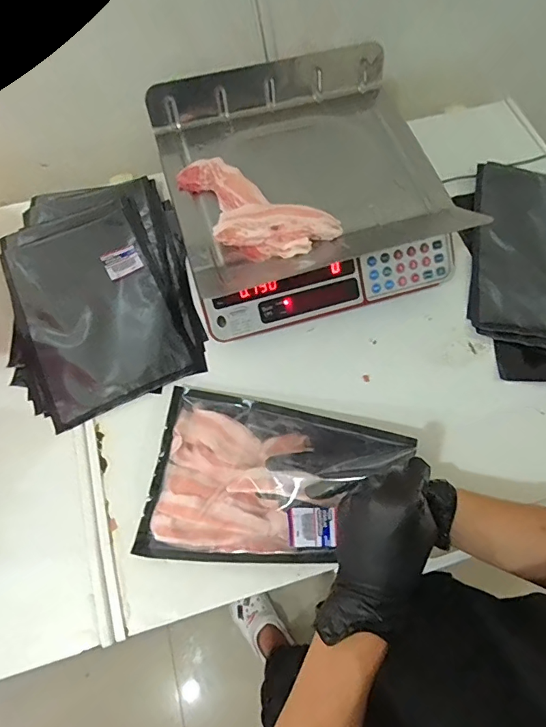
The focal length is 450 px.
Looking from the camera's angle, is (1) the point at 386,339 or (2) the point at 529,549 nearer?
(2) the point at 529,549

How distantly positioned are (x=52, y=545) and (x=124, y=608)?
10.9 centimetres

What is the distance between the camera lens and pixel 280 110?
2.103 ft

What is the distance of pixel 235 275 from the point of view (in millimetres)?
524

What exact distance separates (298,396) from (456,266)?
282 millimetres

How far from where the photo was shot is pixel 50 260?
66.1 cm

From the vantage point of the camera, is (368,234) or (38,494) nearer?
(38,494)

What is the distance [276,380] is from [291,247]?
171 mm

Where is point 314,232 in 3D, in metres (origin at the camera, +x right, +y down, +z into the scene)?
(0.050, -0.160, 0.544)

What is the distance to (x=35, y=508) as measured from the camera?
52.7cm

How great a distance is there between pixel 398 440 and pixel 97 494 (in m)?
0.359

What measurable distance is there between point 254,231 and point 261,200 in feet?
0.198

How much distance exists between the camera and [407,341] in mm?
613

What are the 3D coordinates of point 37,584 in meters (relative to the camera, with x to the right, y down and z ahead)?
(-0.262, 0.245, 0.497)

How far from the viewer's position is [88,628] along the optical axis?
484 mm

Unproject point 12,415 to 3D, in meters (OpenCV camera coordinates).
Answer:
(-0.333, 0.067, 0.573)

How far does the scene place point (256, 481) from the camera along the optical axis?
1.613 ft

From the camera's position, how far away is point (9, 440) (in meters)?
0.562

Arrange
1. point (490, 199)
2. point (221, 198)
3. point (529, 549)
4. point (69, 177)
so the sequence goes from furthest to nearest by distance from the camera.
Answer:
point (69, 177)
point (490, 199)
point (221, 198)
point (529, 549)

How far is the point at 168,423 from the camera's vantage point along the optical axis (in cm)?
55.8

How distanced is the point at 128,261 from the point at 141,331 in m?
0.122

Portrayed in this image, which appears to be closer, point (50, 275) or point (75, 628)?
point (75, 628)

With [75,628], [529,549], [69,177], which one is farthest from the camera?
[69,177]
